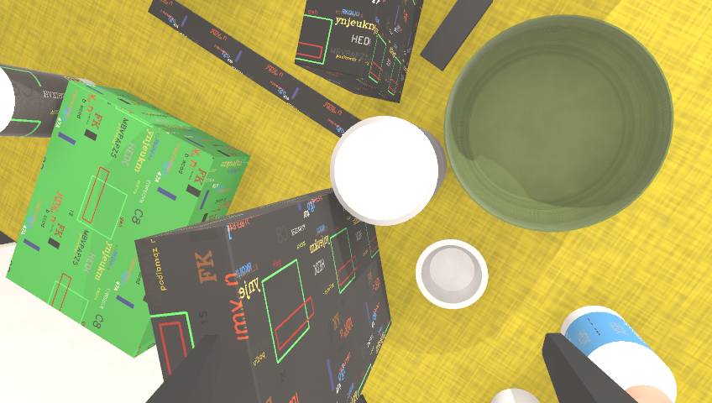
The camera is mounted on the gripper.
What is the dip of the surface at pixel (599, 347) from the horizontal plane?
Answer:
roughly 89 degrees
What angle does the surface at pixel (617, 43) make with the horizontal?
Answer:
roughly 78 degrees
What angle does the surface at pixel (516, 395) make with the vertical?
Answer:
roughly 3 degrees
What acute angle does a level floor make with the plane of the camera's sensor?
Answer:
roughly 15 degrees
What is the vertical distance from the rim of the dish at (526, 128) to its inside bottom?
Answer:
roughly 0.047m
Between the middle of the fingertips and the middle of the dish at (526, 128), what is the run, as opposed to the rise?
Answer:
roughly 0.114m
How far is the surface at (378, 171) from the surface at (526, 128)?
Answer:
roughly 0.153m
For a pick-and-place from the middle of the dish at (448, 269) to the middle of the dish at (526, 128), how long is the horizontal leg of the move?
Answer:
roughly 0.132m
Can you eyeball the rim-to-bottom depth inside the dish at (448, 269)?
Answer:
roughly 0.016m
